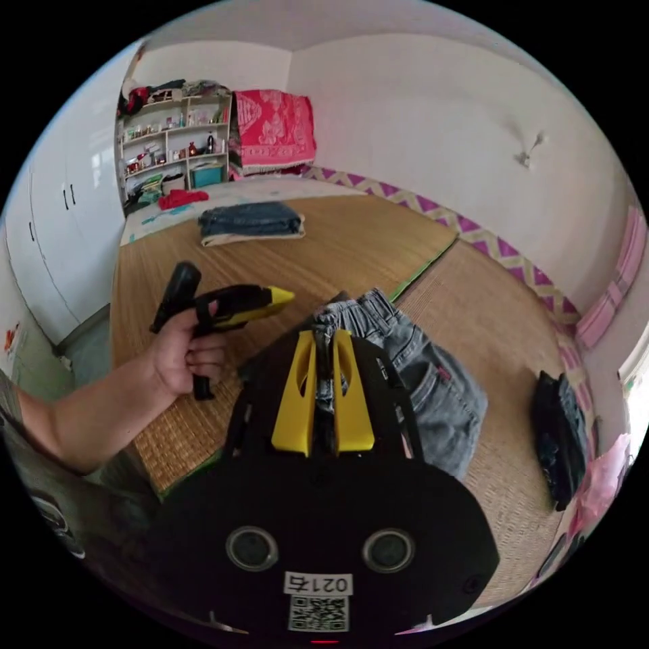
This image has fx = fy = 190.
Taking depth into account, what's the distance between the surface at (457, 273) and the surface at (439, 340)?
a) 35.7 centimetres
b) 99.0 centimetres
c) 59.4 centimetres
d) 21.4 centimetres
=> c
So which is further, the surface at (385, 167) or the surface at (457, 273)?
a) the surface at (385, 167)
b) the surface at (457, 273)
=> a
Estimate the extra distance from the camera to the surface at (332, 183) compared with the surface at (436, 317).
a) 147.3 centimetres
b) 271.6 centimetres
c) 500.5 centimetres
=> a
